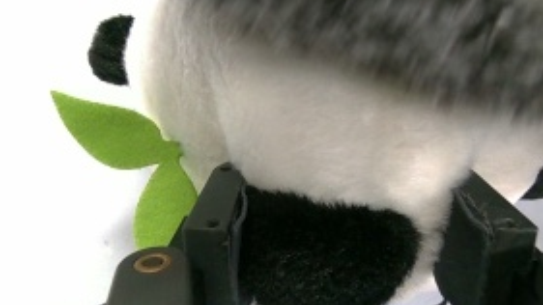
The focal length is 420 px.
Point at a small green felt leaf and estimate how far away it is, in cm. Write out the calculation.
Location: (114, 132)
Edge pixels: (66, 125), (179, 153)
Size in the image = √((179 − 66)² + (153 − 125)²) = 116 px
Actual size ≈ 3.2 cm
Distance = focal length × actual size ÷ size in the image = 420 × 3.2 ÷ 116 = 11.6 cm
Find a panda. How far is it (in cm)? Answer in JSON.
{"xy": [352, 155], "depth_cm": 10.4}
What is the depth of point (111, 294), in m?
0.063
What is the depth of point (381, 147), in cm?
10.2
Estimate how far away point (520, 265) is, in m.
0.073
